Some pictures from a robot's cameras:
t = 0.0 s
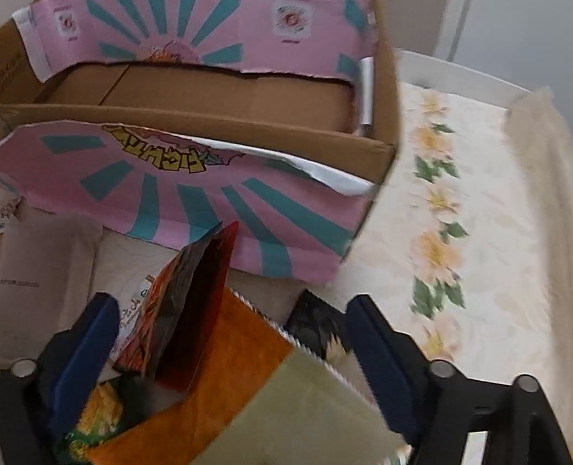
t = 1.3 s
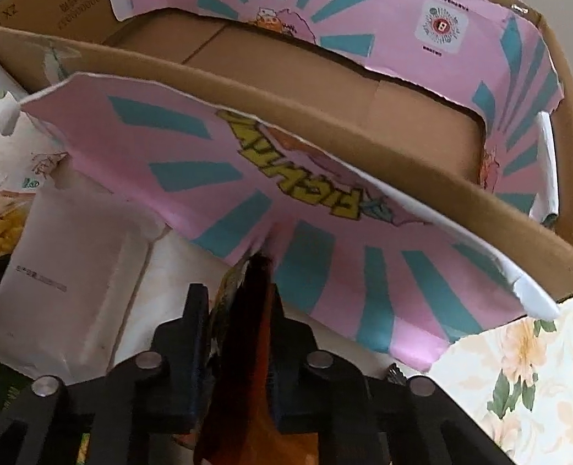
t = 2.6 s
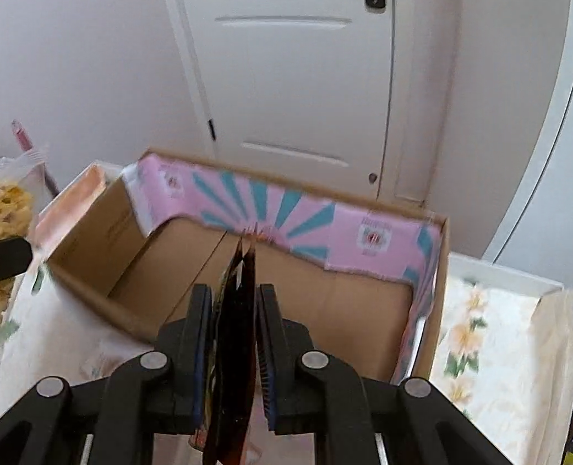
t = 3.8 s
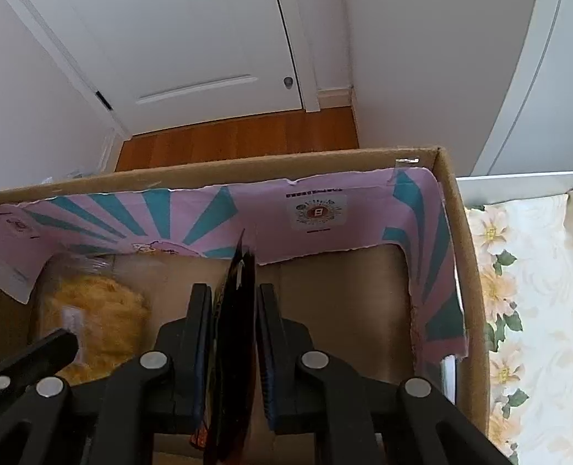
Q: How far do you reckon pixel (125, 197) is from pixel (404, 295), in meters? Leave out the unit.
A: 0.175
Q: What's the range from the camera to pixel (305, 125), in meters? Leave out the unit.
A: 1.211
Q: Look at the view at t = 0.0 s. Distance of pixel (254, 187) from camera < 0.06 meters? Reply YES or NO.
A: NO
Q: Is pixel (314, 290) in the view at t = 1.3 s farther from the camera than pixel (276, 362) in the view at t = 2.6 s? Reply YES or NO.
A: YES
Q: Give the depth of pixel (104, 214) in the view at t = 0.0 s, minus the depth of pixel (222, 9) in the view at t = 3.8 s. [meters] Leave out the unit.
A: -0.633
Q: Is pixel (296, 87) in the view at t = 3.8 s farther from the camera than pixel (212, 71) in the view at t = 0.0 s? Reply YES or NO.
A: YES
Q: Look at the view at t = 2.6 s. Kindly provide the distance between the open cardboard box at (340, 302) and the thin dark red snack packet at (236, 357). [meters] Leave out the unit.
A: 0.235
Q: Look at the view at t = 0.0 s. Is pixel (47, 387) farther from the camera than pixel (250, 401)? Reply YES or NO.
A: NO
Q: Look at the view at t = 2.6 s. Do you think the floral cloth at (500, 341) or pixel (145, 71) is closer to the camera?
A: floral cloth at (500, 341)
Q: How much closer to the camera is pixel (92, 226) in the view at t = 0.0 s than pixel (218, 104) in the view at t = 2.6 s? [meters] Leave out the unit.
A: 1.125
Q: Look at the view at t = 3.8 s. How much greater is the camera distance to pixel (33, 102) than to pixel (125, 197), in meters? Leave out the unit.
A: 0.645
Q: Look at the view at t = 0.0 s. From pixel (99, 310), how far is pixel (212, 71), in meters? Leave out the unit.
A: 0.245
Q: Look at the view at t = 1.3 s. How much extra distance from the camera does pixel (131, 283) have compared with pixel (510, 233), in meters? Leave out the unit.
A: 0.079
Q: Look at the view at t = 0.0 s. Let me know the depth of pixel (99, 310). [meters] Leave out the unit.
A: 0.086
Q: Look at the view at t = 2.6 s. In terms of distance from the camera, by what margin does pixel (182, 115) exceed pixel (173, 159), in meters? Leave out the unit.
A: 0.952
